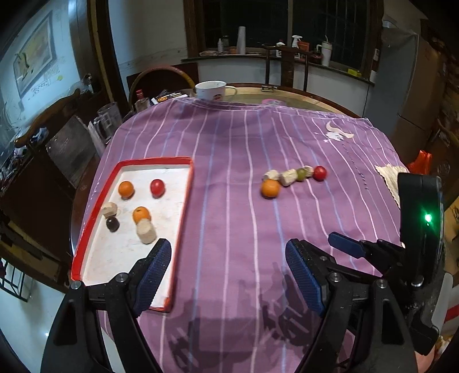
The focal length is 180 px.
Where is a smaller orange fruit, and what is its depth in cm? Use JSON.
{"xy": [270, 187], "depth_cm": 31.3}
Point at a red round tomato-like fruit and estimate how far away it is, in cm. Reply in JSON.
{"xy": [157, 185], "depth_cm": 32.0}
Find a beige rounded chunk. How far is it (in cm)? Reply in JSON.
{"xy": [145, 231], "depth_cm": 25.6}
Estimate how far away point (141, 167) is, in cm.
38.4
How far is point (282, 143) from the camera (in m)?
0.424
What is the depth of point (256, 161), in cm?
38.4
